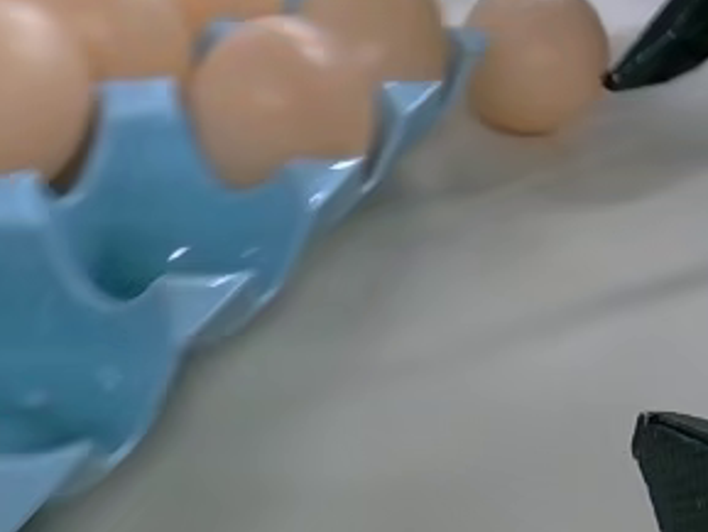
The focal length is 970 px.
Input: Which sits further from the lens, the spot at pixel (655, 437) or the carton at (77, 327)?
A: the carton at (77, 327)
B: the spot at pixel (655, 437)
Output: A: the carton at (77, 327)
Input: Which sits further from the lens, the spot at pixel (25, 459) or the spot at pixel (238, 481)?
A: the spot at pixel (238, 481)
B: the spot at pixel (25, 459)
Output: A: the spot at pixel (238, 481)
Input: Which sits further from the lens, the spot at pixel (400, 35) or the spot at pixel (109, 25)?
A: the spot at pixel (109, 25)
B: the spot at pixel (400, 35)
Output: B: the spot at pixel (400, 35)
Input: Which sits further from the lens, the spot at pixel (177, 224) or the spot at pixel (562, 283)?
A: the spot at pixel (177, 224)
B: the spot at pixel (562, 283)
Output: B: the spot at pixel (562, 283)
